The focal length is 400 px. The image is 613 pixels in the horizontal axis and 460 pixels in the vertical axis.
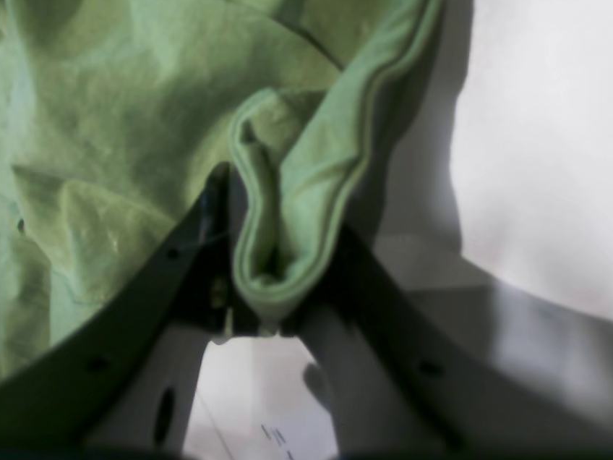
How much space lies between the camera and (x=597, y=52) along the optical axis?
8.1 cm

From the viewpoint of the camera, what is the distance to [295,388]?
0.438 ft

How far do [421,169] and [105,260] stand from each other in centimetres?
11.3

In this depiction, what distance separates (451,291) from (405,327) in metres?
0.041

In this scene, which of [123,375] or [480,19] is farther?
[480,19]

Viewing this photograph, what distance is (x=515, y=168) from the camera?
3.65 inches

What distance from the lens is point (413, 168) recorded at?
10.5 centimetres

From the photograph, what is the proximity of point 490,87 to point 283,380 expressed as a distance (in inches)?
4.15

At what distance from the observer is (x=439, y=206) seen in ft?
0.339

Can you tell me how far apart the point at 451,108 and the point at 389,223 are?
32 millimetres

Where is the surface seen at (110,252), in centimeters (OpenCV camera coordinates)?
(-7.3, 0.8, 14.0)

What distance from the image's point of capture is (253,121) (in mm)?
98

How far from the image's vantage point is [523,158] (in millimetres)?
92

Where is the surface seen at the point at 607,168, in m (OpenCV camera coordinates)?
(0.059, -0.012, 0.084)

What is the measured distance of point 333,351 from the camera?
8.3 cm

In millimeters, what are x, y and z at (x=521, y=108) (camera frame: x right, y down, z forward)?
(45, -26, 90)

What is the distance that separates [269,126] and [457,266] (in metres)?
0.058

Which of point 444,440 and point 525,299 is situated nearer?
point 444,440

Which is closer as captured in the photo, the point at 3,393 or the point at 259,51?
the point at 3,393

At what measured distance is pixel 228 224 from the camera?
0.095 meters

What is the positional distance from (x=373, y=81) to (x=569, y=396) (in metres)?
0.082
